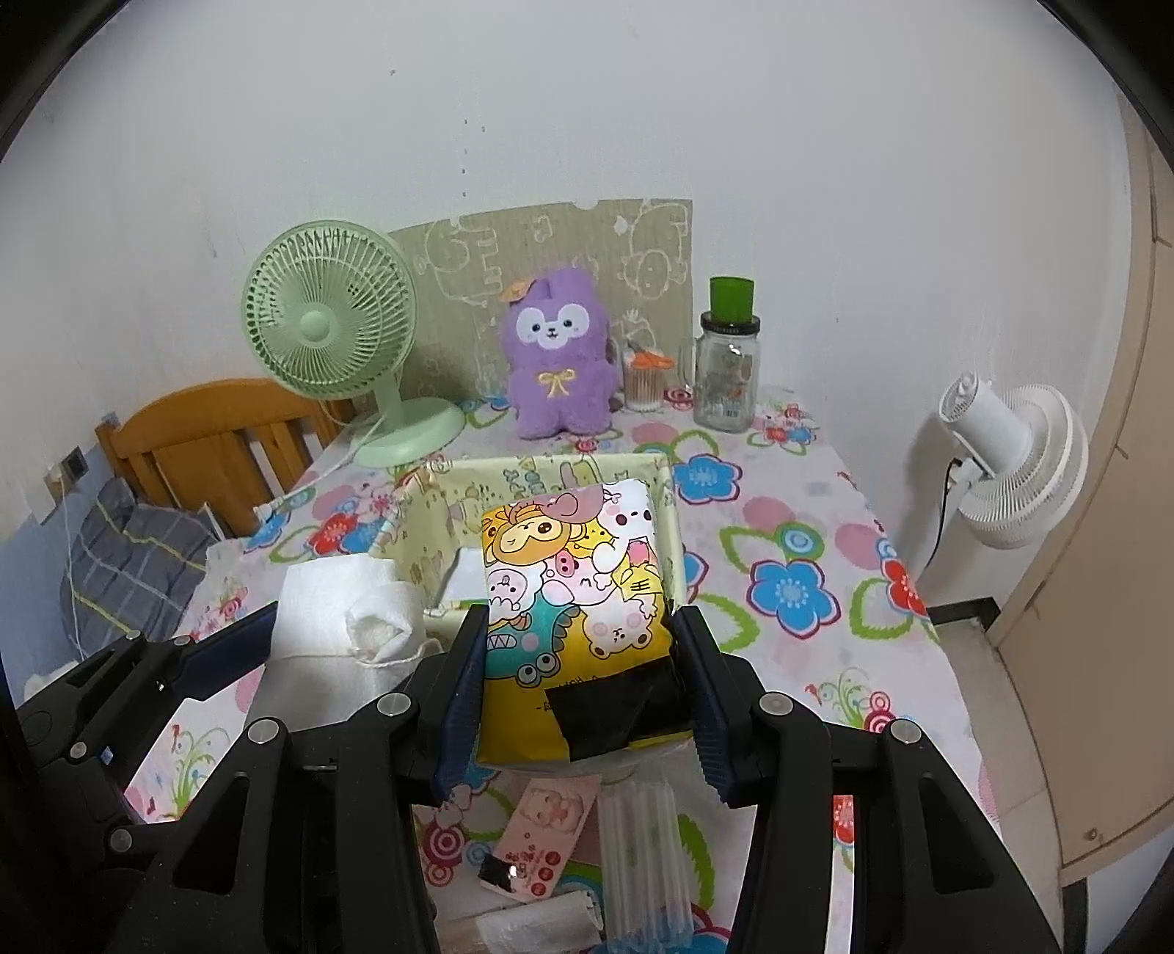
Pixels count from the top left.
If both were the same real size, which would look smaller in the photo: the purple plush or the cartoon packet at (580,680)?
the purple plush

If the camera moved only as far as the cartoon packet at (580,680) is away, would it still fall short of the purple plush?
yes

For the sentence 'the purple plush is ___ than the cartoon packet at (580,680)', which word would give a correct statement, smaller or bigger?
bigger

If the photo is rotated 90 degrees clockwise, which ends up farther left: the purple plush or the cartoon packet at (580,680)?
the cartoon packet

